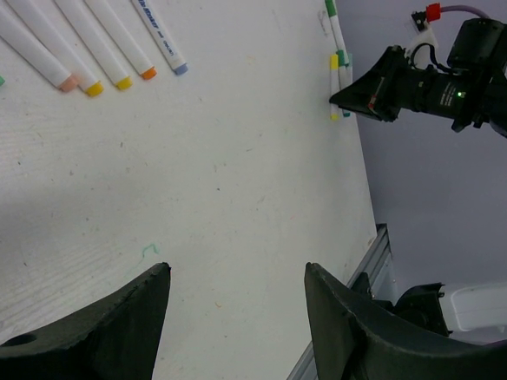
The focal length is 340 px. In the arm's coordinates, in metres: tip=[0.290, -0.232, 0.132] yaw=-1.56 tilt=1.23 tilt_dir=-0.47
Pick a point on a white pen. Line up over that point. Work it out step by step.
White pen: pixel (154, 22)
Where the gripper would land: (94, 264)
Gap right in the picture: about 0.027 m
Gap up in the picture: about 0.192 m
Picture right, in the arm's axes = (cos(yaw), sin(yaw)) = (cos(-1.56), sin(-1.56)) = (0.011, -1.000)
Picture up, in the arm's axes = (-sin(yaw), cos(yaw)) = (1.000, 0.011)
Move = gap right * picture right + gap up * picture up = 0.027 * (0.011, -1.000) + 0.192 * (1.000, 0.011) = (0.192, -0.025) m
New position = tip + move = (0.290, -0.232) + (0.192, -0.025) = (0.482, -0.257) m
Distance to move = sqrt(0.192^2 + (-0.025)^2) = 0.194 m
Lined up to begin with (within 0.02 m)? 0.194 >= 0.02, so no
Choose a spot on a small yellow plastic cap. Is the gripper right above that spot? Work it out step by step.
Small yellow plastic cap: pixel (122, 84)
Where the gripper would land: (94, 264)
Gap right in the picture: about 0.006 m
Gap up in the picture: about 0.129 m
Picture right, in the arm's axes = (cos(yaw), sin(yaw)) = (cos(-1.56), sin(-1.56)) = (0.011, -1.000)
Picture up, in the arm's axes = (-sin(yaw), cos(yaw)) = (1.000, 0.011)
Move = gap right * picture right + gap up * picture up = 0.006 * (0.011, -1.000) + 0.129 * (1.000, 0.011) = (0.129, -0.005) m
New position = tip + move = (0.290, -0.232) + (0.129, -0.005) = (0.419, -0.237) m
Distance to move = sqrt(0.129^2 + (-0.005)^2) = 0.129 m
Lined up (within 0.02 m)? 0.129 >= 0.02, so no
